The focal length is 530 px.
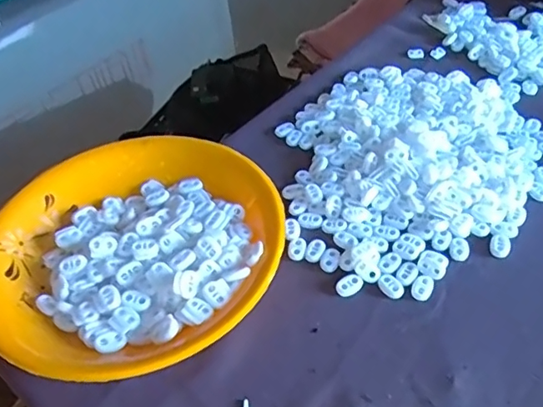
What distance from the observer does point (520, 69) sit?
60.7 cm

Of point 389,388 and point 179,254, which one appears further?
point 179,254

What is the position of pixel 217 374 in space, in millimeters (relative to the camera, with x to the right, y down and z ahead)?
(-39, 123, 383)

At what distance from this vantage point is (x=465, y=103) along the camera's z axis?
0.558 m

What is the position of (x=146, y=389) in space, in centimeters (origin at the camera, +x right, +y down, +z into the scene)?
(-8.7, 13.0, 37.5)

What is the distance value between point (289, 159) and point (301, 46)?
0.649 m

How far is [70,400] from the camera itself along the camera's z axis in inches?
14.69

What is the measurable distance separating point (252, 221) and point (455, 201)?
18.0 centimetres

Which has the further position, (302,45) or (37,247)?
(302,45)

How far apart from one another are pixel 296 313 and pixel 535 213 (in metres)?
0.231

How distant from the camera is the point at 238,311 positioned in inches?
14.96

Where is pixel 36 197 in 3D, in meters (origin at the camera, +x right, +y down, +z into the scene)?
(-0.212, -0.006, 0.487)

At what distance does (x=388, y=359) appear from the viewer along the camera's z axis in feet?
1.251

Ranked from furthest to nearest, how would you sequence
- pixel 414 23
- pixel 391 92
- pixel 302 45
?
pixel 302 45
pixel 414 23
pixel 391 92

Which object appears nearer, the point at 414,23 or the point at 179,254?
the point at 179,254

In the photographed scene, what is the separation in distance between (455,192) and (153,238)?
266mm

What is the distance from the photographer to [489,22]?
0.692 meters

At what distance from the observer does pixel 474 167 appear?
1.597 ft

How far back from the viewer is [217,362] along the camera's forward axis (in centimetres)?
39.0

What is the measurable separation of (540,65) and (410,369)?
421mm

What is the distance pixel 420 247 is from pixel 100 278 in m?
0.264

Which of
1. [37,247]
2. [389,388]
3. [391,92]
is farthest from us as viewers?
[391,92]

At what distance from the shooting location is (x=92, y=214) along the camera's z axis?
48.2 cm
